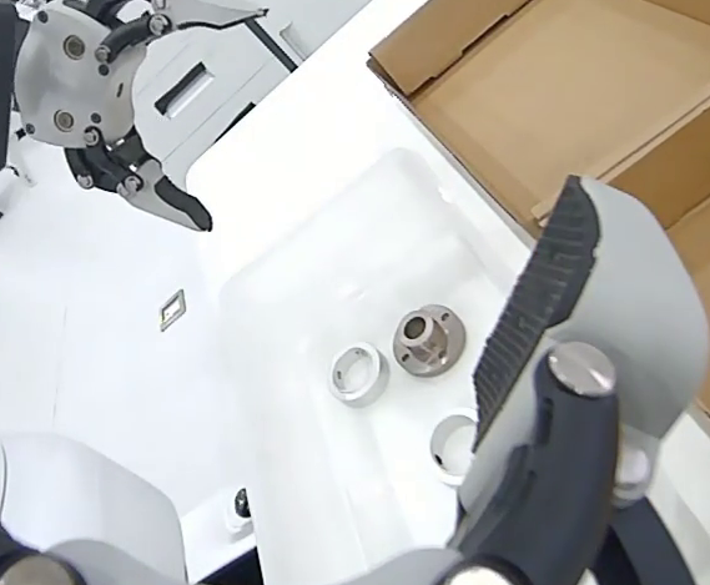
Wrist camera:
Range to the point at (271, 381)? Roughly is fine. approx. 55 centimeters
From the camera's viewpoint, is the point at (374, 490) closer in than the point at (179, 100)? yes
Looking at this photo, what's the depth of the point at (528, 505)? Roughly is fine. approx. 7 centimeters
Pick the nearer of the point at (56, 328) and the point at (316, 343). the point at (316, 343)
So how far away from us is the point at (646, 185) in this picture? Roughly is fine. approx. 38 centimeters
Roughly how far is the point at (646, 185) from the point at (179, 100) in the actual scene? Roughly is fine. approx. 90 centimeters
